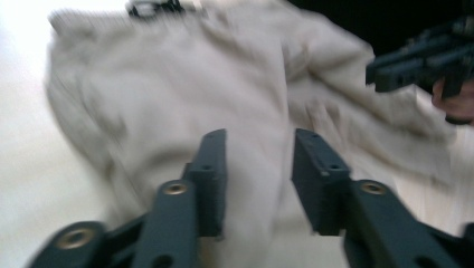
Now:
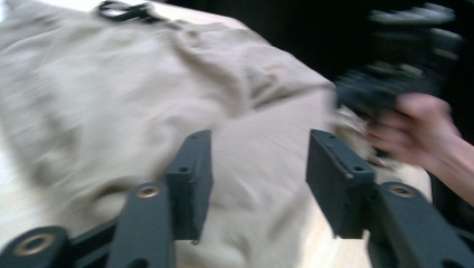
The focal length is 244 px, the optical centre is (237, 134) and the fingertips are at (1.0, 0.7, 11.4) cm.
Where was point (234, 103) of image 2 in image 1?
[268, 83]
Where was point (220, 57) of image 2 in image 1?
[252, 43]
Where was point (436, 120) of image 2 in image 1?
out of view
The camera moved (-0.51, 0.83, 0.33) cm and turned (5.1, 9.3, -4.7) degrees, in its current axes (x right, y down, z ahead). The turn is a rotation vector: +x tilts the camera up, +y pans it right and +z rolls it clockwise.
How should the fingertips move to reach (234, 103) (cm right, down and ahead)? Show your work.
Match in image 1: (268, 83)
Lens distortion: small
With the camera's turn undone = (268, 83) rotated by (-5.1, -9.3, 4.7) degrees = (231, 107)
Parallax in y = 107 - 103 = 4 px, too small to triangulate
Estimated depth ≈ 29.0 cm
Right of the camera = (x - centre x) * depth / focal length = (234 - 237) * 29.0 / 244 = -0.4 cm
Down from the camera = (y - centre y) * depth / focal length = (103 - 134) * 29.0 / 244 = -3.7 cm
Offset = (right, down, depth) - fingertips = (-0.4, -3.7, 29.0) - (1.0, 0.7, 11.4) = (-1.4, -4.4, 17.6) cm
If I closed now, would that point be between the fingertips? no
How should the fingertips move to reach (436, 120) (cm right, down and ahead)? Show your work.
Match in image 1: out of view, so can't triangulate
Estimated depth ≈ 26.6 cm
Right of the camera ≈ 22.0 cm
Down from the camera ≈ -1.6 cm
Offset = (right, down, depth) - fingertips = (22.0, -1.6, 26.6) - (1.0, 0.7, 11.4) = (21.0, -2.3, 15.2) cm
If I closed now, would that point be between the fingertips? no
